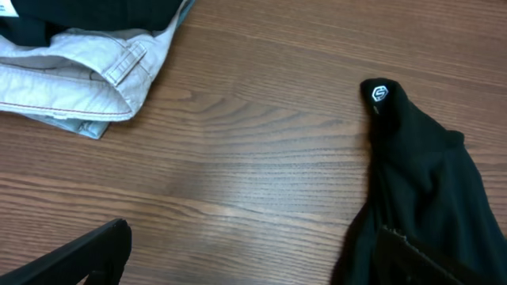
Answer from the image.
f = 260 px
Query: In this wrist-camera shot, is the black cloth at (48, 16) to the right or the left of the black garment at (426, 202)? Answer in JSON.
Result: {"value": "left"}
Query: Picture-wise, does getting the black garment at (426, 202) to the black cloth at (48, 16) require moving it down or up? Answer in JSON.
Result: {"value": "up"}
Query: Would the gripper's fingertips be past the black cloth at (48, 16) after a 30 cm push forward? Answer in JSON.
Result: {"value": true}
